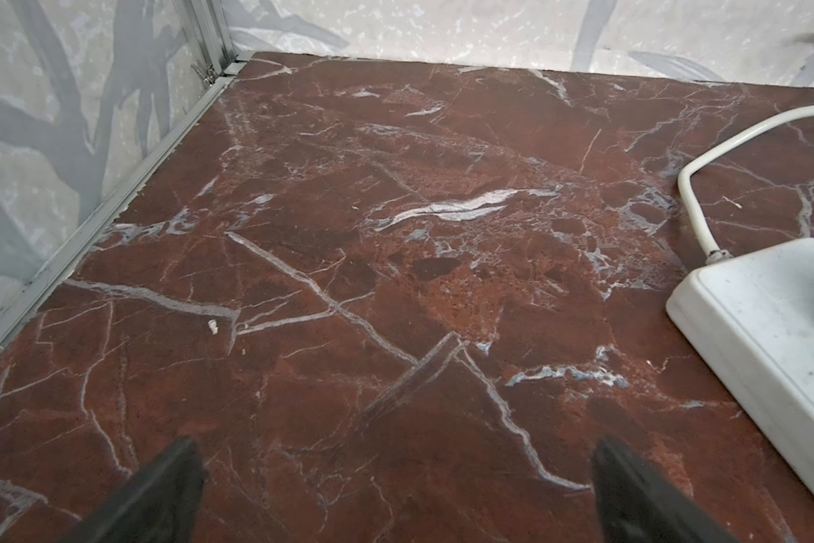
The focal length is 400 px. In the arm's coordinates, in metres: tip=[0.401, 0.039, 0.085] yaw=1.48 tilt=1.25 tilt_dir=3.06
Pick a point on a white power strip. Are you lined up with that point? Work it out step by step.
White power strip: pixel (754, 307)
Going straight down, the gripper lands at: (399, 534)
Error right in the image ≈ 0.161 m
Error up in the image ≈ 0.071 m
Image right, in the arm's axes = (cos(yaw), sin(yaw)) = (cos(1.48), sin(1.48)) = (0.091, 0.996)
Image up, in the arm's axes = (-sin(yaw), cos(yaw)) = (-0.996, 0.091)
Move = error right * image right + error up * image up = 0.161 * (0.091, 0.996) + 0.071 * (-0.996, 0.091) = (-0.056, 0.167) m
Goal = tip + move = (0.401, 0.039) + (-0.056, 0.167) = (0.345, 0.206) m
Distance to move = sqrt((-0.056)^2 + 0.167^2) = 0.176 m
Lined up (within 0.02 m)? 0.176 >= 0.02, so no
